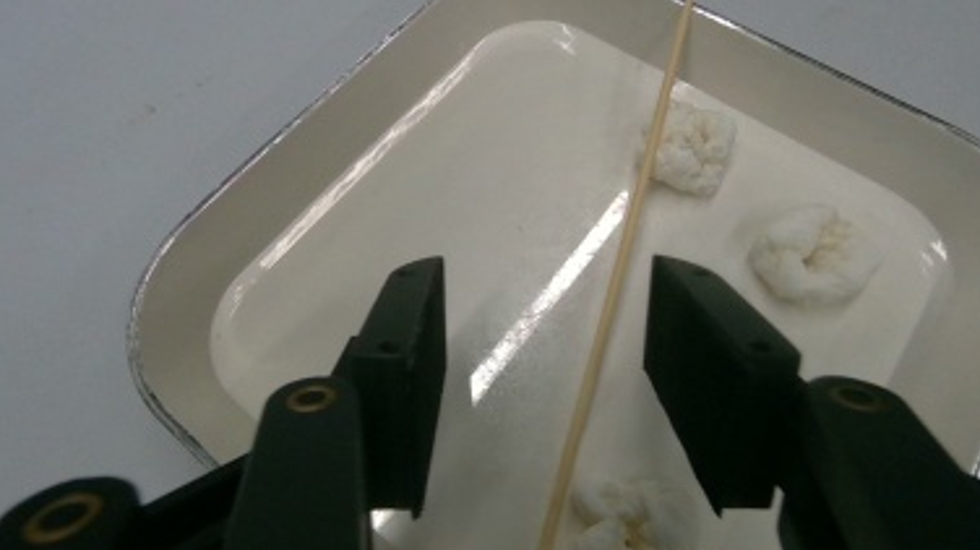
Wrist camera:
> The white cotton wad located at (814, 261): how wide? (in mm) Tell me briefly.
Somewhere near 22 millimeters.
